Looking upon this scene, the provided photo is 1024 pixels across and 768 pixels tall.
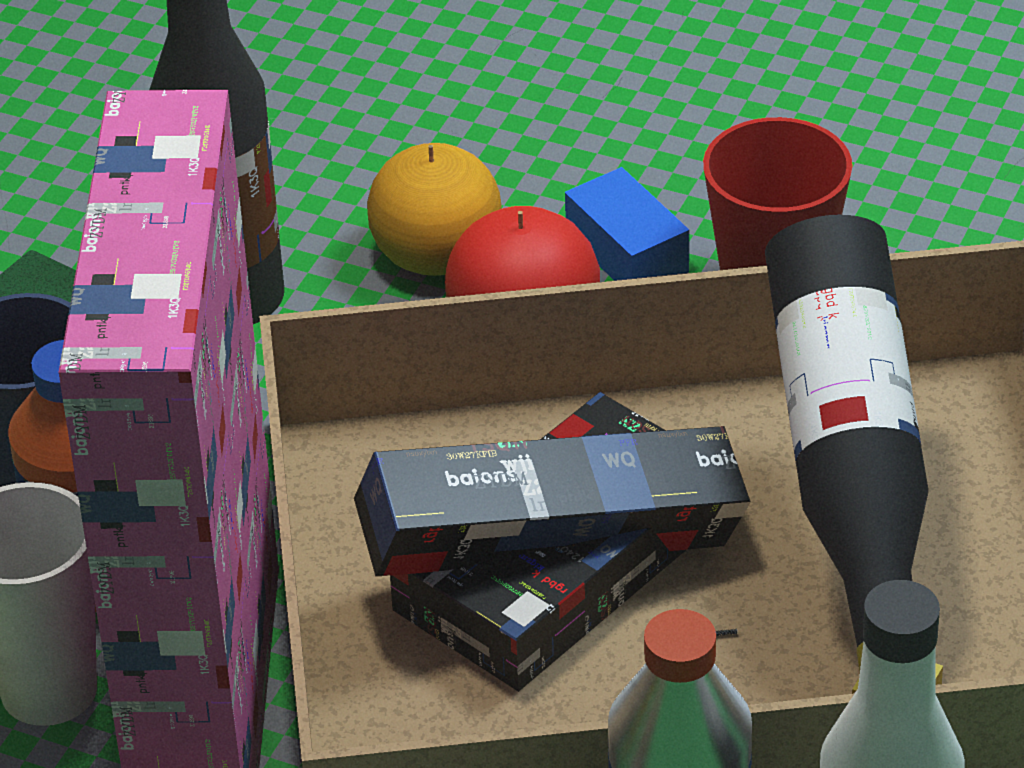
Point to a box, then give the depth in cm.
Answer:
(547, 496), 169.7 cm

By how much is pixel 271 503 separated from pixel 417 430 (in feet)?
0.415

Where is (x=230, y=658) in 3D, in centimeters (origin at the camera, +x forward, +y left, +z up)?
(155.9, 12.4, -12.0)

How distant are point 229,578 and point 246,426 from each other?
0.096 m

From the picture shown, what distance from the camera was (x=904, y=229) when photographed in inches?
76.56

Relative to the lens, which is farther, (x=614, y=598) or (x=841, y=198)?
(x=841, y=198)

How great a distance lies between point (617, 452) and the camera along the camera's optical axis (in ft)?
5.656

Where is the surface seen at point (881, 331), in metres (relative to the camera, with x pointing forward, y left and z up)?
(1.690, -0.176, 0.025)

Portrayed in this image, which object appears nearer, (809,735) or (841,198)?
(809,735)

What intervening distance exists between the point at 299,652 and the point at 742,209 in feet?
1.199

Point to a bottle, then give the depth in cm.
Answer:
(849,399), 166.8 cm

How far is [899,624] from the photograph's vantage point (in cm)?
141.2

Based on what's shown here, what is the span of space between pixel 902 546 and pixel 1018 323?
24.3 cm

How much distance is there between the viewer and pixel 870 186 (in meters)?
1.972

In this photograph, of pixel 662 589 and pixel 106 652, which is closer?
pixel 106 652

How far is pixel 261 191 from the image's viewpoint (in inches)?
72.94

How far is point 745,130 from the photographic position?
73.83 inches

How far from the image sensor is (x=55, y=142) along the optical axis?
202.3cm

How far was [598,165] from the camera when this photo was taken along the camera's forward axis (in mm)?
1993
